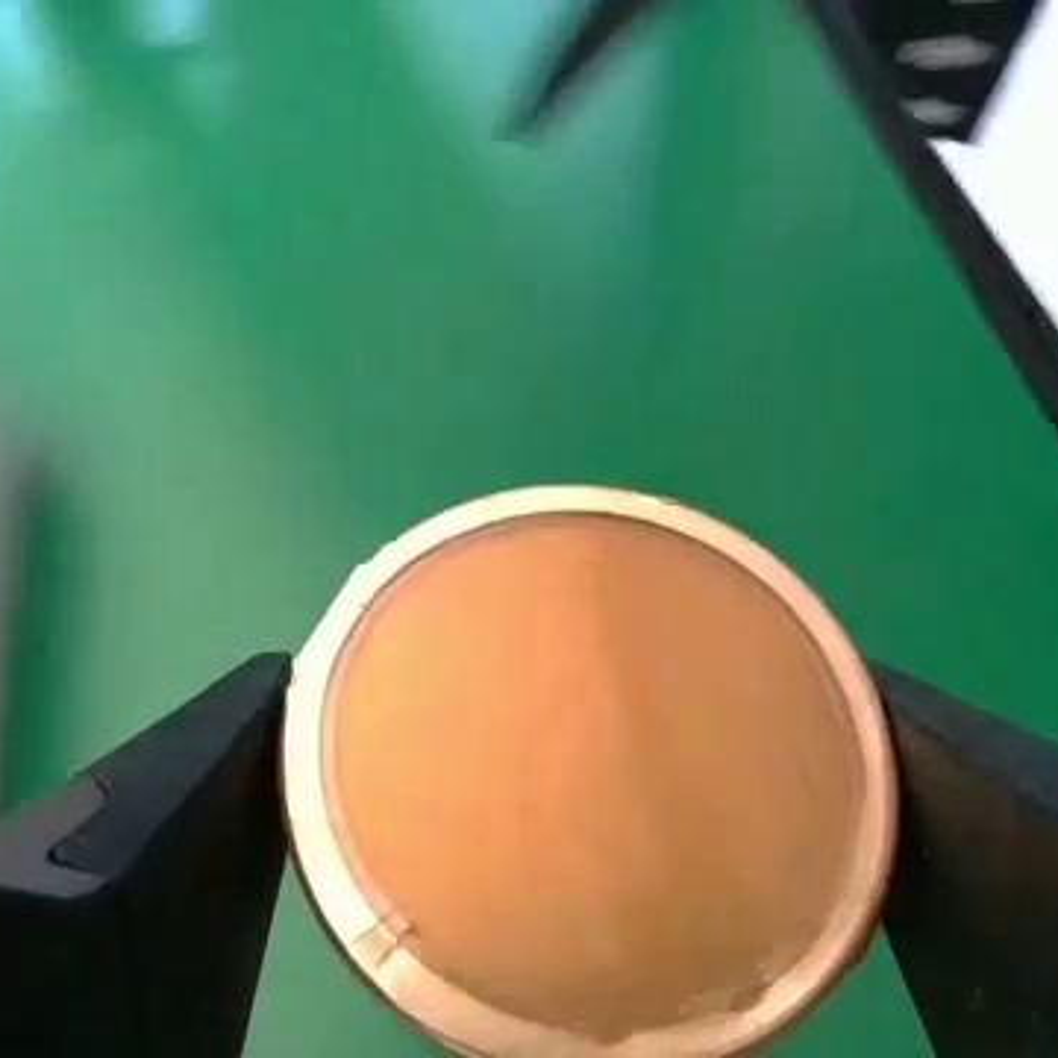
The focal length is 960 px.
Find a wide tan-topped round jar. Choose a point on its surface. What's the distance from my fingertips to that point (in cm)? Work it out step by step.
Where the fingertips would meet: pixel (540, 706), depth ≈ 11.0 cm
Wide tan-topped round jar: pixel (592, 768), depth ≈ 8.8 cm
Ahead = object depth − fingertip depth = 8.8 − 11.0 = -2.2 cm
Right of the fingertips ≈ 0.3 cm
Down from the fingertips ≈ 0.2 cm
Total distance = √(ahead² + right² + down²) = √((-2.2)² + 0.3² + 0.2²) = 2.2 cm
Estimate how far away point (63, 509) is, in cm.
29.9
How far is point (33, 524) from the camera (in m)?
0.297
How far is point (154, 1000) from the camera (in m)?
0.067
